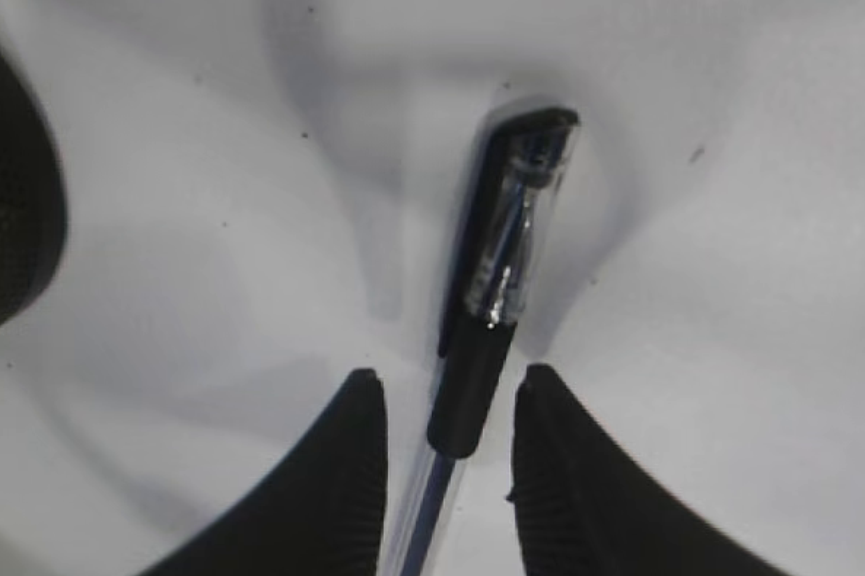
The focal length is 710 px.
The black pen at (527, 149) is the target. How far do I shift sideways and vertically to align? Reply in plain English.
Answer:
1.3cm to the right and 4.0cm up to line up with the black pen.
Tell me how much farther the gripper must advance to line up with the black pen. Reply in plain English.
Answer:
0.5cm forward.
